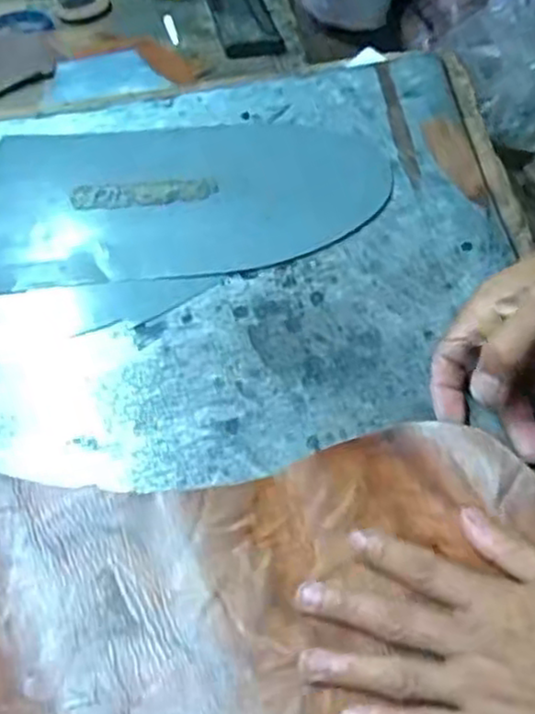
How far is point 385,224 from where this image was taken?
1.727 feet

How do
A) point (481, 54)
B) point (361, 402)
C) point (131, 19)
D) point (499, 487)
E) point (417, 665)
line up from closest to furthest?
point (417, 665) → point (499, 487) → point (361, 402) → point (131, 19) → point (481, 54)

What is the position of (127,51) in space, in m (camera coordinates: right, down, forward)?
(-0.134, -0.290, 0.700)

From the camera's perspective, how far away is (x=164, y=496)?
408 millimetres

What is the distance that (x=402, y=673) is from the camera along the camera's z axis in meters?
0.346

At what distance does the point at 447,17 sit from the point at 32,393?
6.115ft

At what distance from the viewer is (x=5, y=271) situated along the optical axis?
518 millimetres

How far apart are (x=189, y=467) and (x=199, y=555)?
5.6cm

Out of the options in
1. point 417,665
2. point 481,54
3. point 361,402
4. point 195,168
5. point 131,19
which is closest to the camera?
point 417,665

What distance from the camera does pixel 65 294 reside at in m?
0.502

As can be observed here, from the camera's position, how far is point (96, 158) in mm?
579

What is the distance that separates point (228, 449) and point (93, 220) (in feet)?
0.708

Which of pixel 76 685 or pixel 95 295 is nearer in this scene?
pixel 76 685

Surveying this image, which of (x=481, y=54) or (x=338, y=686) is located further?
(x=481, y=54)

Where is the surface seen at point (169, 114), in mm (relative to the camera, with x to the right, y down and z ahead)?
(-81, -199, 605)

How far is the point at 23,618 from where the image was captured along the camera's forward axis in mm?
373

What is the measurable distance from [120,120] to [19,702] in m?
0.446

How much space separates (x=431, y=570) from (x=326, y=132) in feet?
1.170

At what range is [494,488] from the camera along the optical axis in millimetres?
407

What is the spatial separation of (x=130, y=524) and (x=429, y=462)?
0.559 feet

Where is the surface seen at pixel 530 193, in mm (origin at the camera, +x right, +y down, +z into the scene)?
(618, -383, 1777)

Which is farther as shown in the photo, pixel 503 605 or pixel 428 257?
pixel 428 257

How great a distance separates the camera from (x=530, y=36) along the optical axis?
1.712 m
